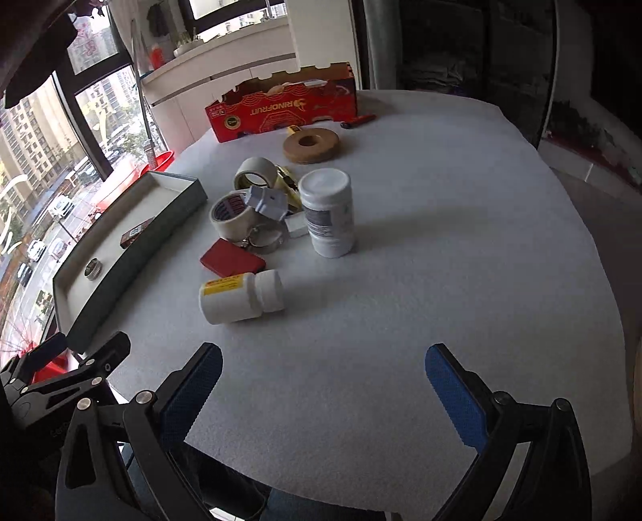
<question>Which of the lighter or the upright white bottle at column 330, row 212 would a ball rolled straight from the camera at constant speed hit first, if aimed at each in turn?</question>
<answer>The upright white bottle</answer>
<question>Would pulling the grey tray at column 120, row 272 to the left bring it closer to the centre of the photo?</question>
<answer>No</answer>
<question>In a left-to-right mirrored copy of this picture, which half holds the part of the grey tray at column 120, row 272: left or right?</question>
<answer>Right</answer>
